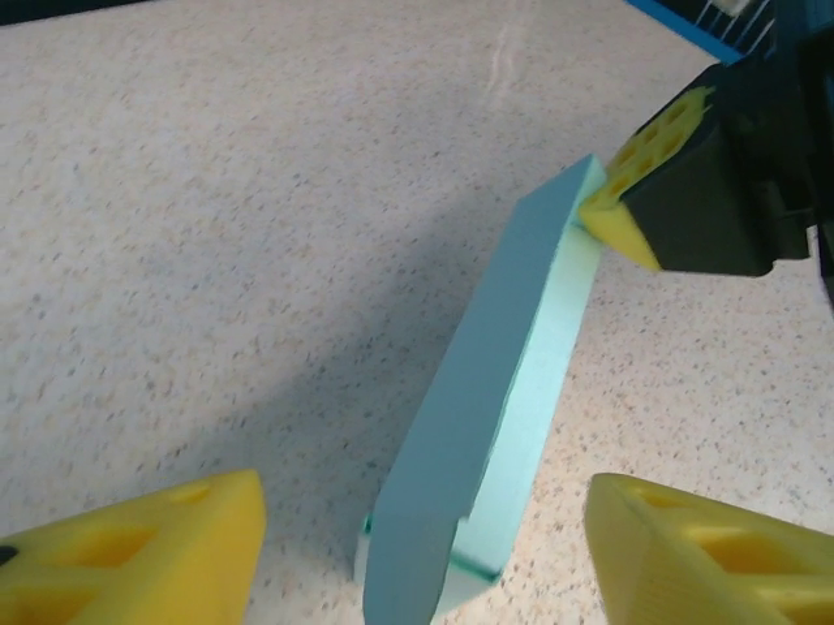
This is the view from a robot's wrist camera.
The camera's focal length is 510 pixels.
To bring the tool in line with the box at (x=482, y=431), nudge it right.
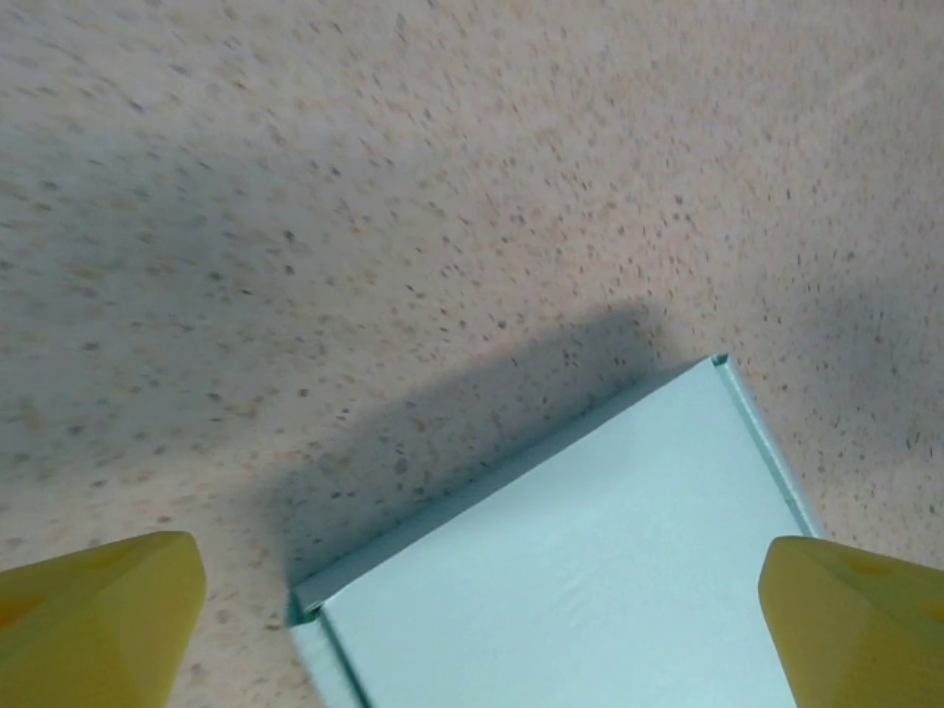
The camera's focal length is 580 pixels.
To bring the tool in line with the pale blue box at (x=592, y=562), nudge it right.
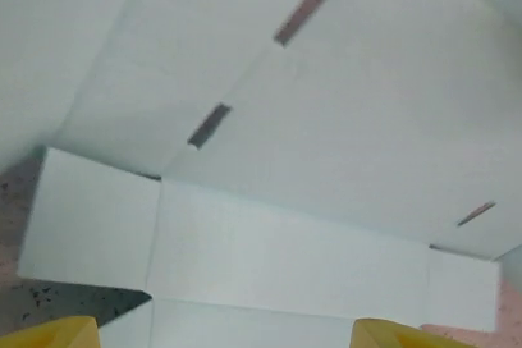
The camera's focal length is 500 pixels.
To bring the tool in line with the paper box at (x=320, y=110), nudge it right.
